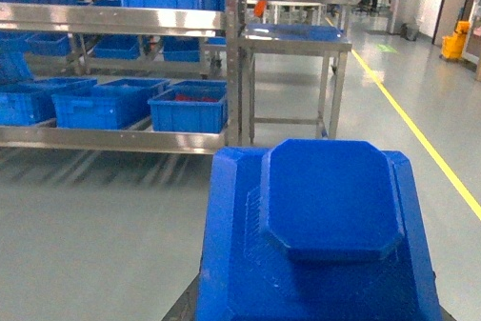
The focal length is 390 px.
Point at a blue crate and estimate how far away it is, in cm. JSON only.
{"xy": [171, 114], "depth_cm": 187.8}
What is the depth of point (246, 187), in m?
0.08
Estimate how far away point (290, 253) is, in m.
0.06
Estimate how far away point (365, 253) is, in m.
0.06
